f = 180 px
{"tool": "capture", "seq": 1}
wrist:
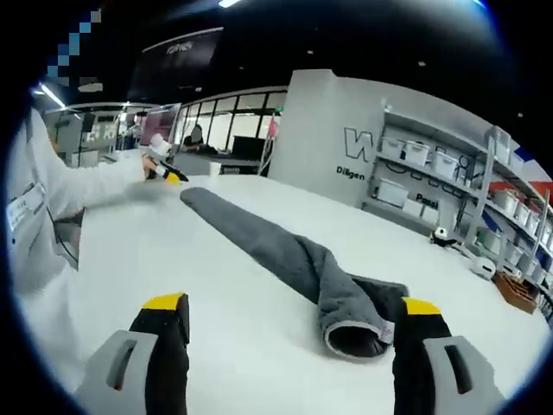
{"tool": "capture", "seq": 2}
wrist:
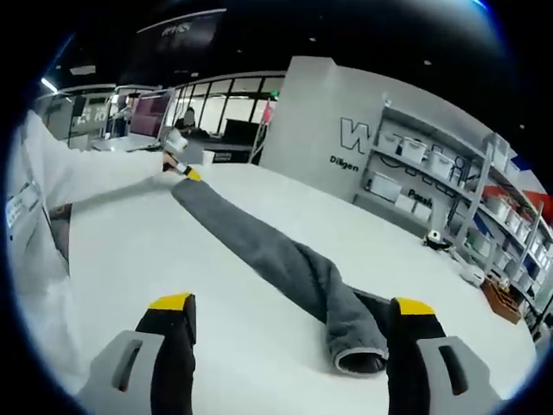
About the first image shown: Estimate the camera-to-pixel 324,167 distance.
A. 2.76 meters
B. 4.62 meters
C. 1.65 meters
A. 2.76 meters
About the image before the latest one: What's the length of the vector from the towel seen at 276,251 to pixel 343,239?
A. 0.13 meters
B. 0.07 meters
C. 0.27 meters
C. 0.27 meters
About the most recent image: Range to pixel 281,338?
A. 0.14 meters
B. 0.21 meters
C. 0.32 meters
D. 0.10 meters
B. 0.21 meters
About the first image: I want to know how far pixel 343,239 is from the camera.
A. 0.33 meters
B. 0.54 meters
B. 0.54 meters
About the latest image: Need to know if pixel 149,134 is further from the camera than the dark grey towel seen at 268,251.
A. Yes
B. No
A. Yes
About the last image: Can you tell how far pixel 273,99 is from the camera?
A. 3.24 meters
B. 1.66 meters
A. 3.24 meters
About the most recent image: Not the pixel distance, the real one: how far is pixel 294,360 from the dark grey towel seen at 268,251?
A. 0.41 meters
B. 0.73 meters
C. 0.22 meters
C. 0.22 meters
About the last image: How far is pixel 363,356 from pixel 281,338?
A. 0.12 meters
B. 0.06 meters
A. 0.12 meters
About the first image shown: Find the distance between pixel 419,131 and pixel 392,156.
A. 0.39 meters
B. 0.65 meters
B. 0.65 meters
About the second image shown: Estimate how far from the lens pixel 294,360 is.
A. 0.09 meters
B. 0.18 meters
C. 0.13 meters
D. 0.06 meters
B. 0.18 meters
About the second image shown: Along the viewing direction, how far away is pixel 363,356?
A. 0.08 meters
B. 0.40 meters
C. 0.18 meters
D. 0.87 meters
C. 0.18 meters
